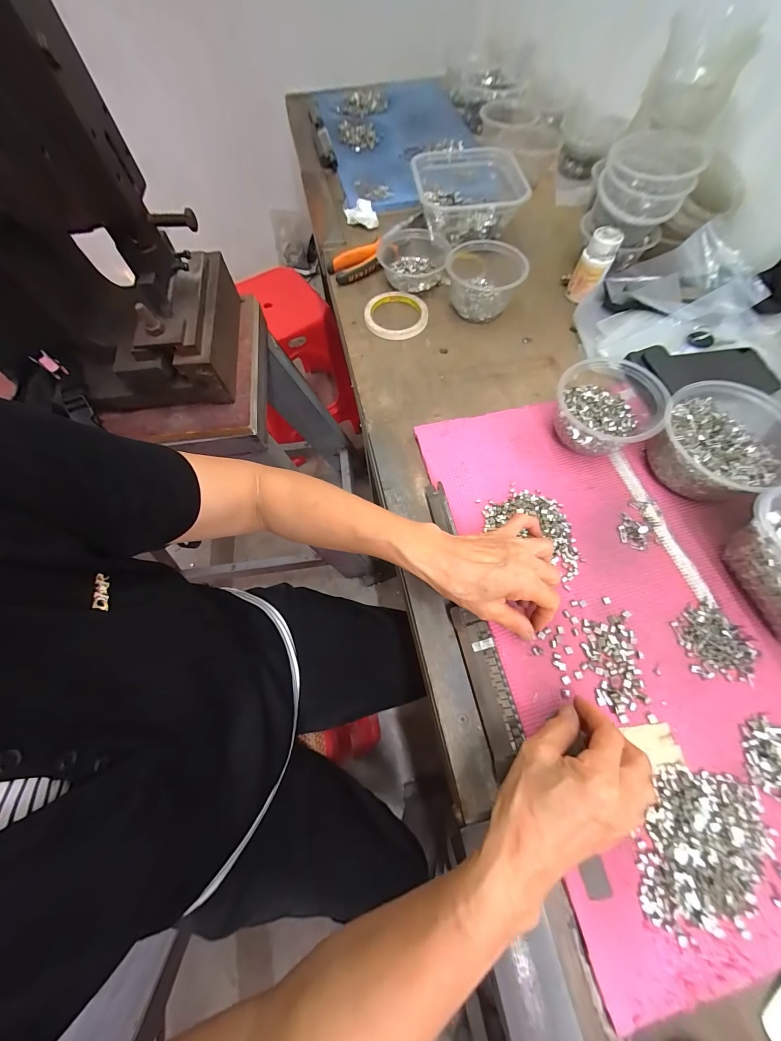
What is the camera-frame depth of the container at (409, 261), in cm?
52.4
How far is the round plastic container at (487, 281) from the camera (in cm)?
50.7
